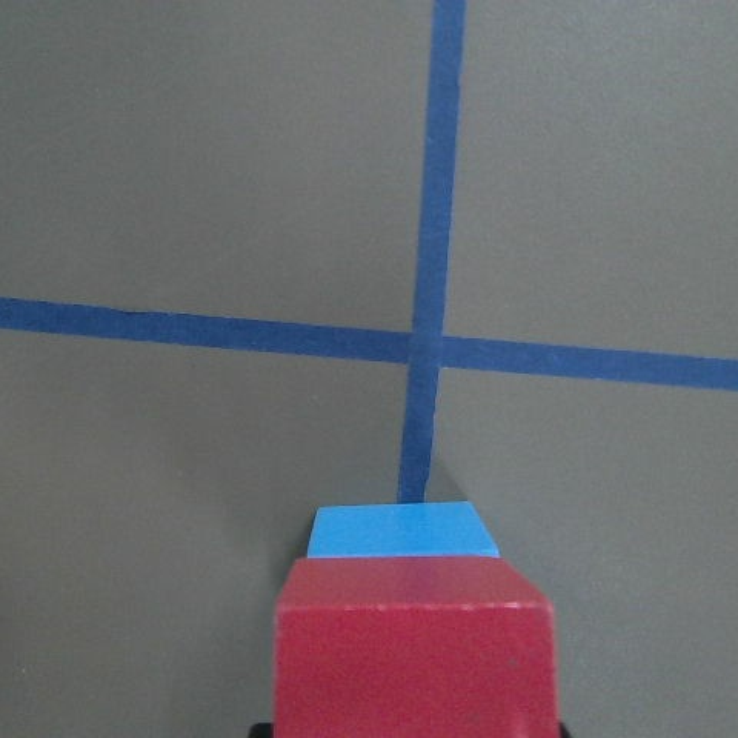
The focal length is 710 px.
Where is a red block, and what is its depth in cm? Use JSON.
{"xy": [434, 646], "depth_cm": 12.9}
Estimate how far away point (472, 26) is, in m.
0.221
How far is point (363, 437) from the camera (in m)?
0.231
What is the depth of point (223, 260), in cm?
22.7
